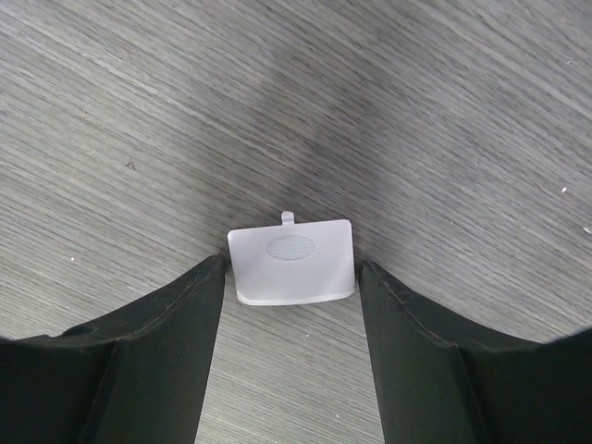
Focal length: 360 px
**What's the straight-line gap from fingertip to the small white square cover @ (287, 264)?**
0.5 centimeters

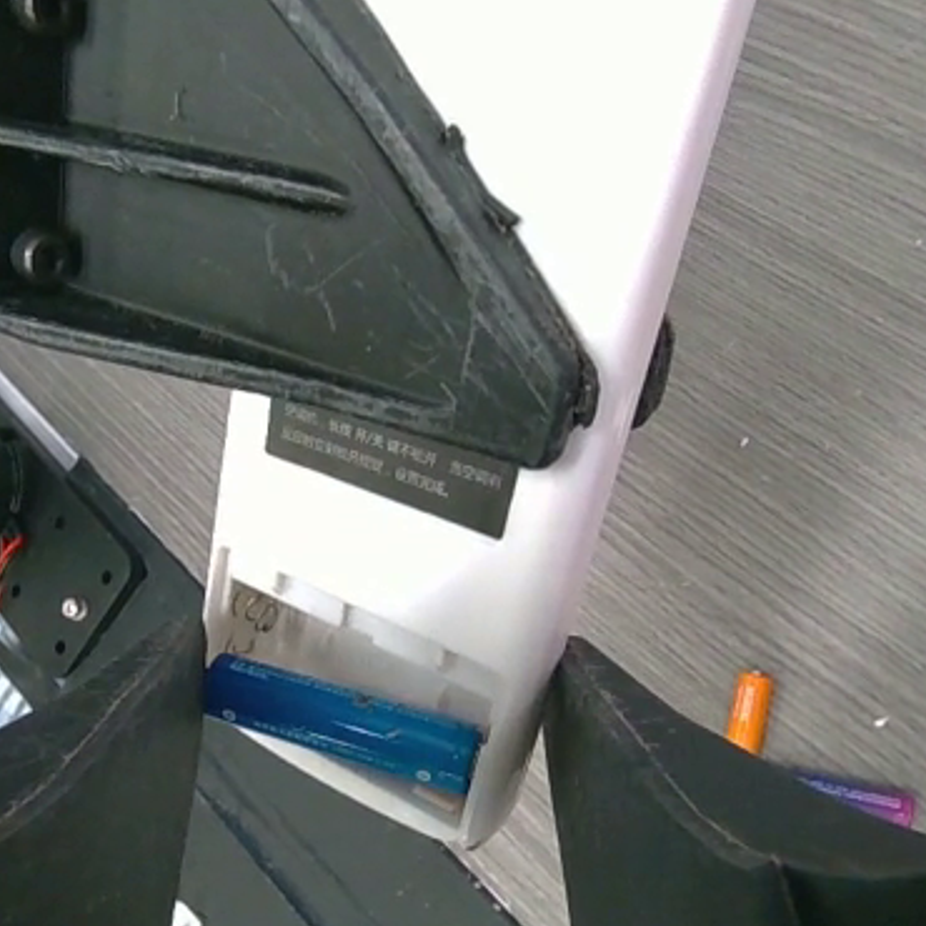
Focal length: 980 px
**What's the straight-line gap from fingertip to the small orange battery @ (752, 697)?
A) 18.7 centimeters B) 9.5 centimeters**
A

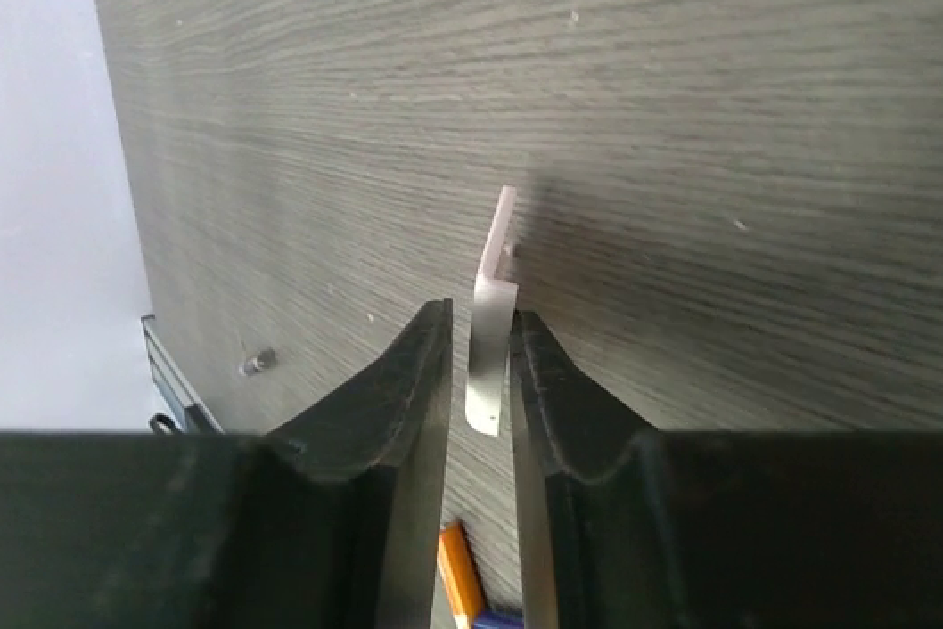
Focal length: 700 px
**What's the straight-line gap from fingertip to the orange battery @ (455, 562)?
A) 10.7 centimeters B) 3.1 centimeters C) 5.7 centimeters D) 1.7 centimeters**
A

